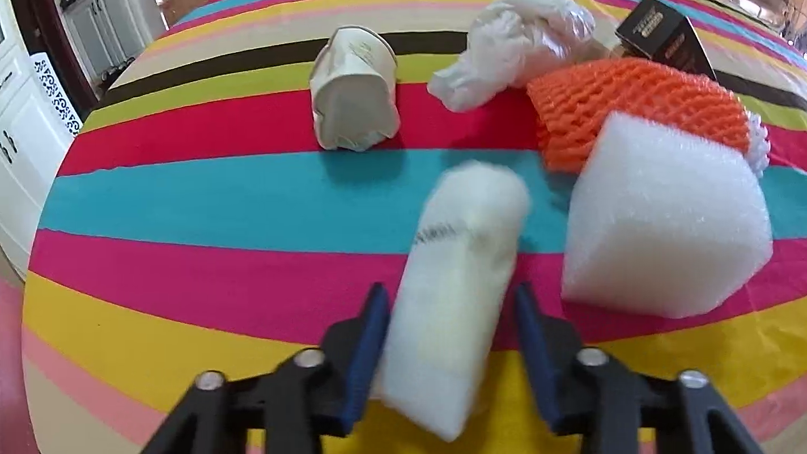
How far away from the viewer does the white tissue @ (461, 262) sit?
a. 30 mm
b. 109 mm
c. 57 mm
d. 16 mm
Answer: b
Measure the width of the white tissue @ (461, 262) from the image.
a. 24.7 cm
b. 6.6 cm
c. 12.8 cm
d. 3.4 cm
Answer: d
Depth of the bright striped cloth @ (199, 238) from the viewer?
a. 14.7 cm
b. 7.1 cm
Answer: a
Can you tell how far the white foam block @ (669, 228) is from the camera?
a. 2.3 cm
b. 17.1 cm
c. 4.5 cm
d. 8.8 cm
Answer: d
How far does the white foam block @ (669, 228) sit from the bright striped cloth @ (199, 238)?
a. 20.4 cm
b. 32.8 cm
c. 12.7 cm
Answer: a
